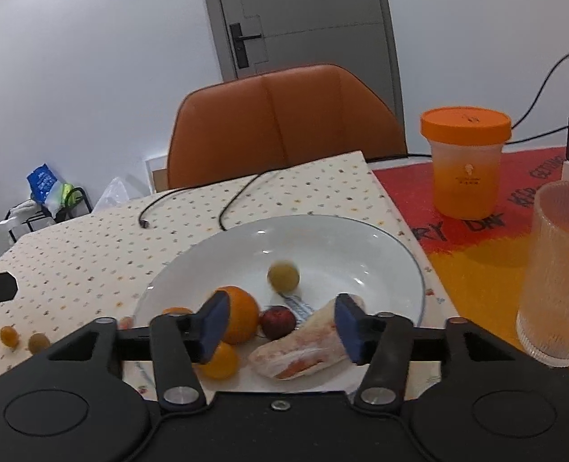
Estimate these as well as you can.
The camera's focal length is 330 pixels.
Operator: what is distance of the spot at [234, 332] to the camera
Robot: 211 millimetres
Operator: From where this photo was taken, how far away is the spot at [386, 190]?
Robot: 409 millimetres
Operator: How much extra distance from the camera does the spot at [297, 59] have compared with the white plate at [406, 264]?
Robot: 1222 millimetres
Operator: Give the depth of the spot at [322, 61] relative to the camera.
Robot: 1447 millimetres
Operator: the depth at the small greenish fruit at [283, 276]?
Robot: 253 millimetres
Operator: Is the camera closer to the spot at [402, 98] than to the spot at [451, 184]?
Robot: no
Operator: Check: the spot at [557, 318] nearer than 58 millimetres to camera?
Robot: no
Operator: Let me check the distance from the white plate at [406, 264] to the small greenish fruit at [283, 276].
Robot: 91 millimetres
